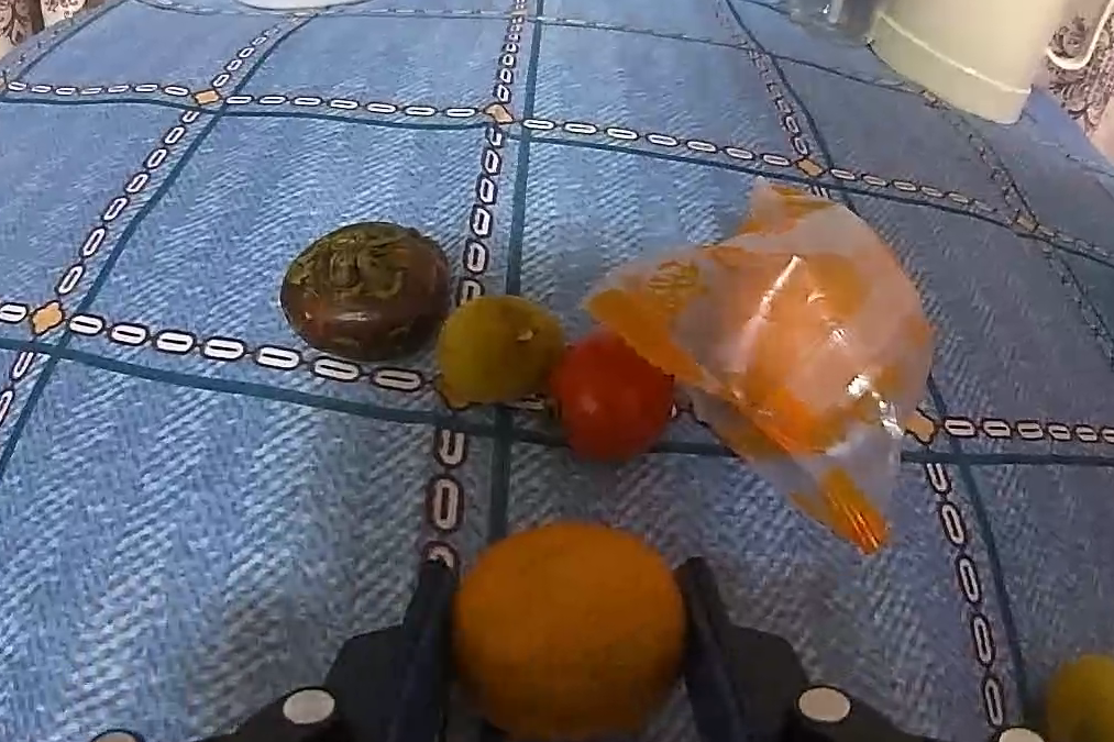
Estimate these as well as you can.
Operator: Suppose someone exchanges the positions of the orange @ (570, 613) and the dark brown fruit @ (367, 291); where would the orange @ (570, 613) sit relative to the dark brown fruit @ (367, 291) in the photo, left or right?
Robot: Left
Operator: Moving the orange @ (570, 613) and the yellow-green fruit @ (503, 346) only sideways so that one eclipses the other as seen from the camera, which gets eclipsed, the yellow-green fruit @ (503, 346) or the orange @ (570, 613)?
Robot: The yellow-green fruit
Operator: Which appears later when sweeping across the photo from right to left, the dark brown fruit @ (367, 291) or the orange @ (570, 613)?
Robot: The dark brown fruit
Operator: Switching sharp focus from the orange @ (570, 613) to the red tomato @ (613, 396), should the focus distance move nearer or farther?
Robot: Farther
